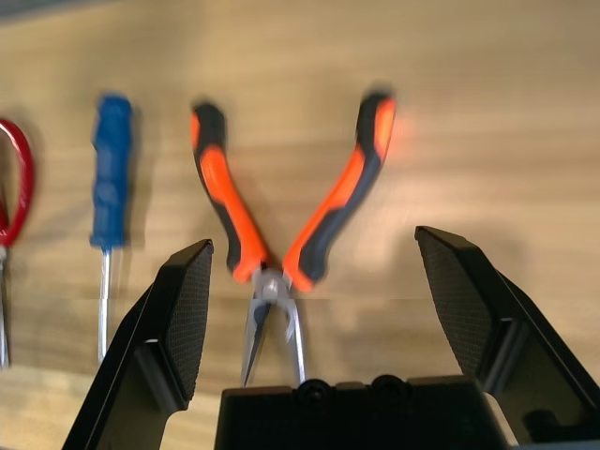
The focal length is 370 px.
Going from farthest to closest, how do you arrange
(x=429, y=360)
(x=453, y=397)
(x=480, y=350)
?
1. (x=429, y=360)
2. (x=480, y=350)
3. (x=453, y=397)

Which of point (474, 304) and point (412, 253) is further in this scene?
point (412, 253)

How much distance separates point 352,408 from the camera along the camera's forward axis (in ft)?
0.201

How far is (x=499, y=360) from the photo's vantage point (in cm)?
8.4

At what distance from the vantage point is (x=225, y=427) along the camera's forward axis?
0.061 metres

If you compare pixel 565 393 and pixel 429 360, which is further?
pixel 429 360

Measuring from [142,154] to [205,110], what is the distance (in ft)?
0.182

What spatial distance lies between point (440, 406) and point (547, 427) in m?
0.023

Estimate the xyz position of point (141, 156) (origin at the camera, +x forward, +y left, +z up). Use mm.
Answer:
(225, 94, 42)

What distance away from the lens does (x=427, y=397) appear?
6.3 cm

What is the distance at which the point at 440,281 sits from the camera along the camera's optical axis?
4.53 inches

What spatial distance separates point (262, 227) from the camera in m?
0.198

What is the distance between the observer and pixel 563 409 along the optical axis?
0.226 feet

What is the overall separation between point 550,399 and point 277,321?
0.447 feet

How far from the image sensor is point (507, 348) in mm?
82

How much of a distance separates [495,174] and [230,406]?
6.24 inches

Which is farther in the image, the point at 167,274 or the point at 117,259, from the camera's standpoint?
the point at 117,259

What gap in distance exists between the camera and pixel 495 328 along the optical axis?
3.19 inches

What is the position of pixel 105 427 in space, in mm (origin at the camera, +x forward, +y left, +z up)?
(63, 33, -35)

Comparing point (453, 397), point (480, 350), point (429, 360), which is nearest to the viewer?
point (453, 397)

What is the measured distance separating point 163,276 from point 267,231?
0.333ft

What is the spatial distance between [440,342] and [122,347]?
143mm

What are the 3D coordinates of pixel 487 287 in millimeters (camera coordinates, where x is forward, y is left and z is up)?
(89, -47, -15)
